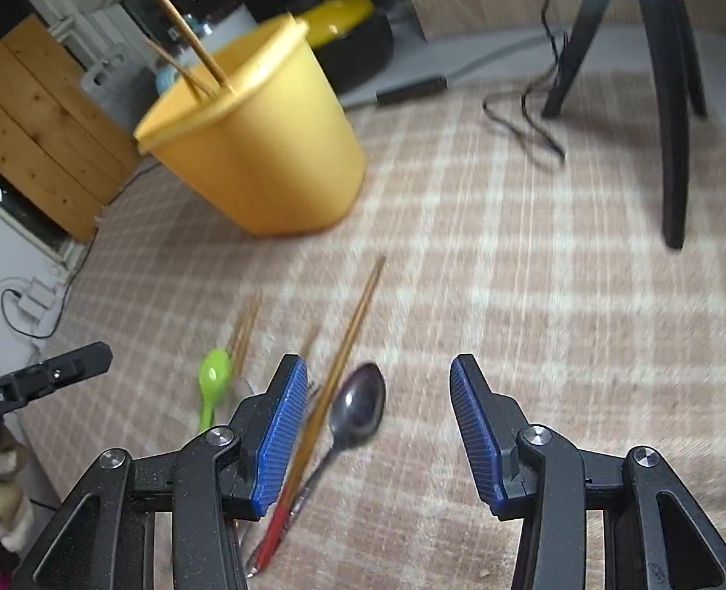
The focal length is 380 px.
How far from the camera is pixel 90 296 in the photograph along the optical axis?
0.467m

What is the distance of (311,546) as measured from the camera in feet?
0.594

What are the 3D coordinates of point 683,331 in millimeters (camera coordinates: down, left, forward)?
(23, -165, 144)

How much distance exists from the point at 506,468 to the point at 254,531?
19.7 centimetres

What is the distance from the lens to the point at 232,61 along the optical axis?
0.260 meters

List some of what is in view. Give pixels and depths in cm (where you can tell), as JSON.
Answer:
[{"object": "green spoon", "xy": [213, 380], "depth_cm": 25.4}, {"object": "black tripod", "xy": [656, 59], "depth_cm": 11.4}, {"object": "chopstick", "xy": [353, 325], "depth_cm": 23.8}, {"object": "metal spoon", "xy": [358, 404], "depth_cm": 19.7}, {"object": "loose cable", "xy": [536, 127]}]

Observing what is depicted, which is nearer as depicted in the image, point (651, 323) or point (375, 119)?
point (651, 323)

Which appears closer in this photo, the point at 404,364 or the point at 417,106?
the point at 404,364

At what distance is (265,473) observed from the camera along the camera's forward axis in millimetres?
75

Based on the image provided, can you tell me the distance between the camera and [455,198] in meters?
0.252

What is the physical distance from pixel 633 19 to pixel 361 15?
31.7 centimetres

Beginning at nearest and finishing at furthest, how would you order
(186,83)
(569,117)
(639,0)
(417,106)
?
(639,0) < (569,117) < (186,83) < (417,106)

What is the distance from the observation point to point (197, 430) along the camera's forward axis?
0.257 meters

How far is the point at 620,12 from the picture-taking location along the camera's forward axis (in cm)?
25.7

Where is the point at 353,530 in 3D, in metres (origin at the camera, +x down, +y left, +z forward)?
(0.128, 0.006, 0.177)

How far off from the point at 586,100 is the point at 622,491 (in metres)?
0.297

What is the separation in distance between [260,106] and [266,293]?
0.476 feet

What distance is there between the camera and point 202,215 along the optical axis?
0.401 m
